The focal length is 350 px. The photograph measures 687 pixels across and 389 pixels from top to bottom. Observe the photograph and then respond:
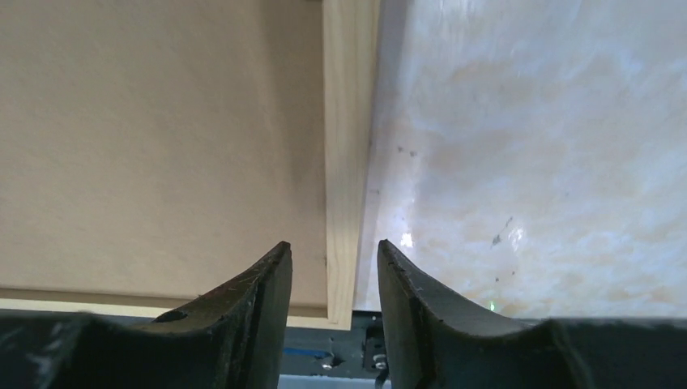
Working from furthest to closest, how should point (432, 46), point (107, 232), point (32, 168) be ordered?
point (107, 232), point (32, 168), point (432, 46)

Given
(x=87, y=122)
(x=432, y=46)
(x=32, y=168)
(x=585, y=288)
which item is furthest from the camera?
(x=585, y=288)

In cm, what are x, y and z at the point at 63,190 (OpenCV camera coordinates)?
(-13.4, -0.3, 16.5)

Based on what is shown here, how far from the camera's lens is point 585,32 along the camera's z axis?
0.108 meters

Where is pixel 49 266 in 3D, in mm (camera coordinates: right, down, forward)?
(-183, 43, 214)

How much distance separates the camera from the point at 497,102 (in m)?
0.127

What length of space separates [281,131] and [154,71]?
48 mm

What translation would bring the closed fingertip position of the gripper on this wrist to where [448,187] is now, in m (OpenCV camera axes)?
(0.051, -0.025, 0.009)

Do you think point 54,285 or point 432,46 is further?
point 54,285

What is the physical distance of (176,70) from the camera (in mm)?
121

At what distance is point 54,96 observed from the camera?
0.128 m

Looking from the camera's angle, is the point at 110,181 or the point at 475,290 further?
the point at 475,290

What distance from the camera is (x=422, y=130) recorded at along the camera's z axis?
0.138m

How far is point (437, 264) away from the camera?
0.202 m

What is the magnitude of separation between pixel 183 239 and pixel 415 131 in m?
0.133

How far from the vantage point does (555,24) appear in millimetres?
107

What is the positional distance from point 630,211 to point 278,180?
0.543ft

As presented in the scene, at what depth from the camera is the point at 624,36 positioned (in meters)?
0.108

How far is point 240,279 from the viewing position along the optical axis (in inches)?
3.87

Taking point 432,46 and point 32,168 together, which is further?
point 32,168

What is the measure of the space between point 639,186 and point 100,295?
0.313m

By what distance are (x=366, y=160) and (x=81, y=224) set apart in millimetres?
156

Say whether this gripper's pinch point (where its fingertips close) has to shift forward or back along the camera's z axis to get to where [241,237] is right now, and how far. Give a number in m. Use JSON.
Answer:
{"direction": "forward", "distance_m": 0.035}

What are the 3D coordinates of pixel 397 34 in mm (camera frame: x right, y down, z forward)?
(17, -52, 112)

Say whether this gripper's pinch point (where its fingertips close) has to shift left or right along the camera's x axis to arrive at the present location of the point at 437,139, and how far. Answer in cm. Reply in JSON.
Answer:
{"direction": "right", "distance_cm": 4.1}

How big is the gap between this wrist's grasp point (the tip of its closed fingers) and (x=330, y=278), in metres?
0.053

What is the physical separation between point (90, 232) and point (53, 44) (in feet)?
0.357
